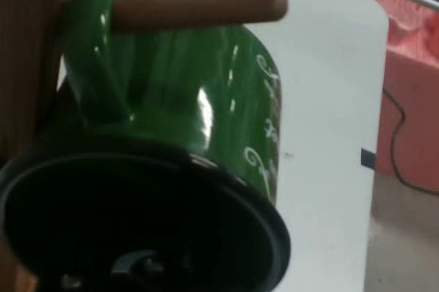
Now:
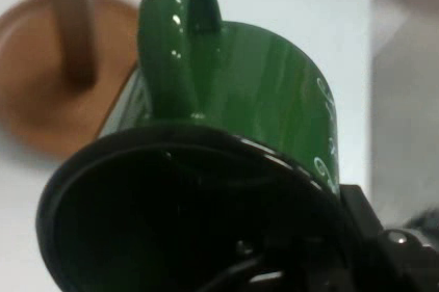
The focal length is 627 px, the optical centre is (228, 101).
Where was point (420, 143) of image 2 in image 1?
out of view
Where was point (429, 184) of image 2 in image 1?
out of view
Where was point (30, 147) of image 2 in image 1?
out of view
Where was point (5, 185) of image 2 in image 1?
out of view
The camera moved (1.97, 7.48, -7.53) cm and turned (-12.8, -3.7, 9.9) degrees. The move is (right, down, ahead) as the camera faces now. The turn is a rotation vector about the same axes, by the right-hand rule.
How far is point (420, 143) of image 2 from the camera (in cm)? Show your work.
Match in image 1: out of view, so can't triangulate
Depth by eye ≈ 114.9 cm
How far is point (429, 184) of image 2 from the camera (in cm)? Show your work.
Match in image 1: out of view, so can't triangulate
Depth by eye ≈ 112.3 cm
